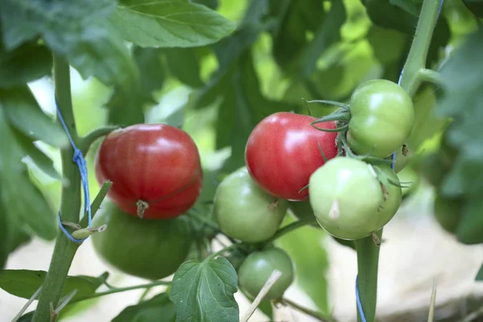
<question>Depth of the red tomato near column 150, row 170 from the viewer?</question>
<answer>Roughly 531mm.</answer>
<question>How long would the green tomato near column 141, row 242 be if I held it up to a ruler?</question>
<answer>Roughly 72mm.</answer>
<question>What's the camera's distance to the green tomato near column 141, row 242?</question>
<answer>Roughly 577mm.</answer>
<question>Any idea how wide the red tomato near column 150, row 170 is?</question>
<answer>Roughly 76mm.</answer>
